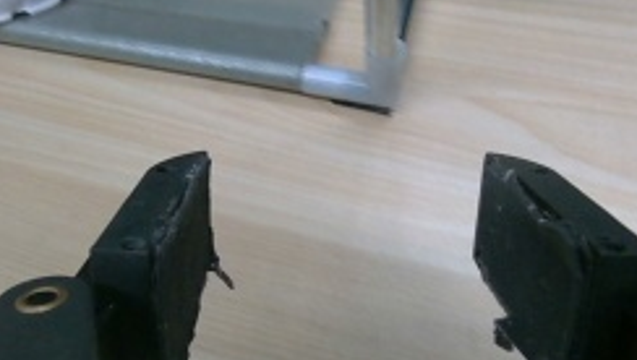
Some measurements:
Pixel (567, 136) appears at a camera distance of 20.3 centimetres.
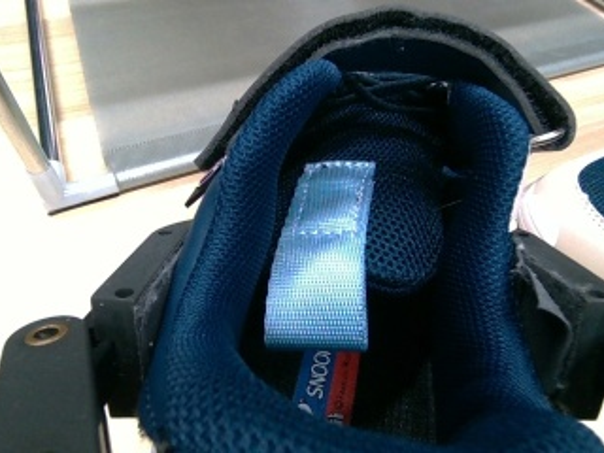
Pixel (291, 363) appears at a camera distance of 7.9 centimetres.
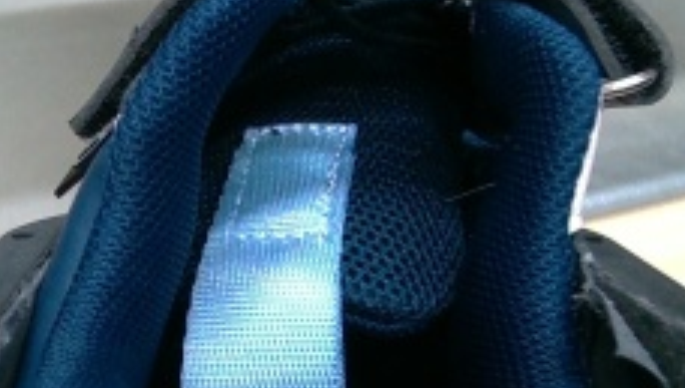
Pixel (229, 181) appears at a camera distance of 8.5 centimetres.
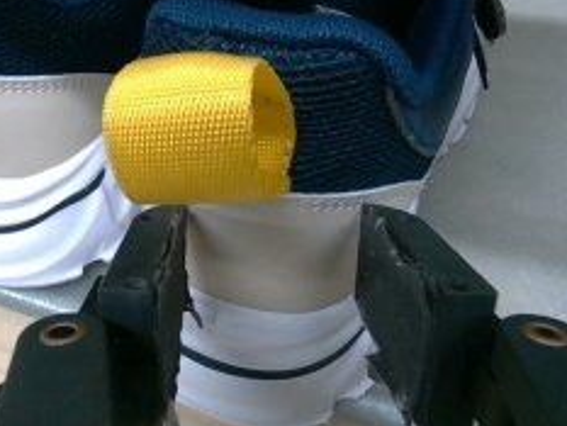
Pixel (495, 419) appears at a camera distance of 7.4 centimetres.
